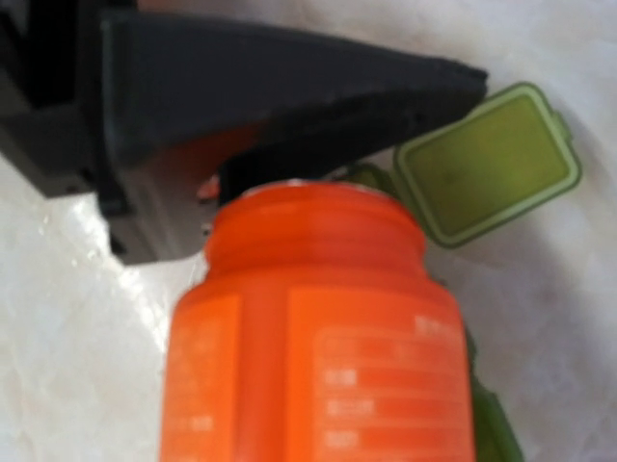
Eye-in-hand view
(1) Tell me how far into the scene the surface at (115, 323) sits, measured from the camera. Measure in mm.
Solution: Depth: 147 millimeters.
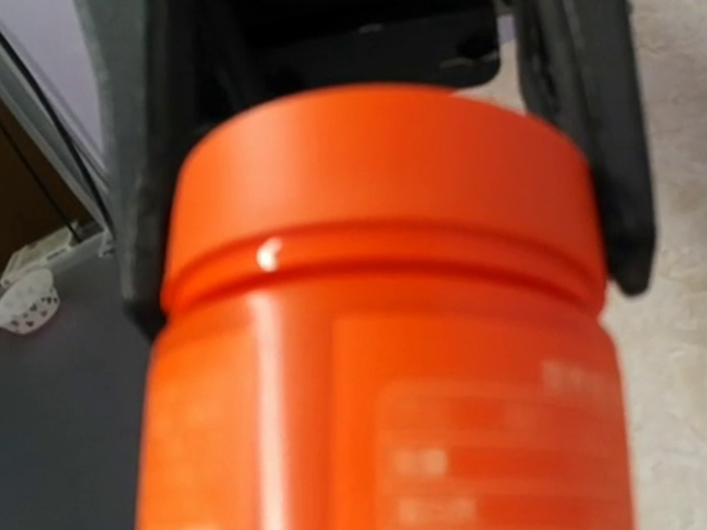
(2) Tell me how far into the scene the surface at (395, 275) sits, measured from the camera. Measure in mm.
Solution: Depth: 67 millimeters.
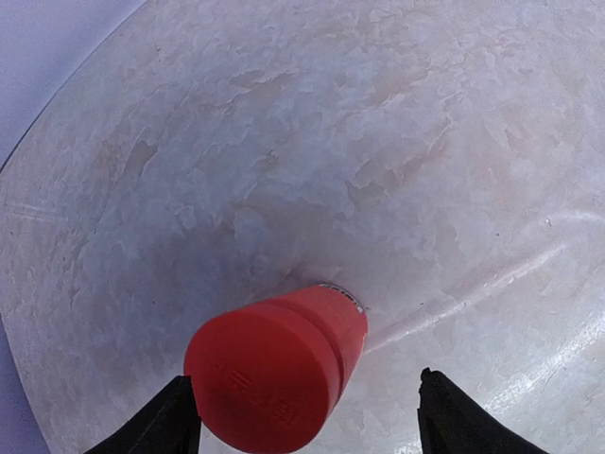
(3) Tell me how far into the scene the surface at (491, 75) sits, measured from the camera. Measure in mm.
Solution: Depth: 185 millimeters.
